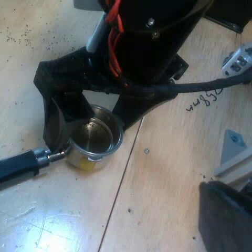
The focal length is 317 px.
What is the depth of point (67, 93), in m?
0.24
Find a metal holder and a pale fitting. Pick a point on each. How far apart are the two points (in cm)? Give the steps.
Metal holder: at (94, 137), depth ≈ 32.4 cm
Pale fitting: at (239, 60), depth ≈ 40.2 cm
Gap in the image plane ≈ 20.6 cm
Depth gap = 40.2 - 32.4 = 7.8 cm
Total distance = √(gap in the image plane² + depth gap²) = √(20.6² + 7.8²) = 22.0 cm
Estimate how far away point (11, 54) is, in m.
0.37
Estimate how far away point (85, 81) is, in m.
0.23
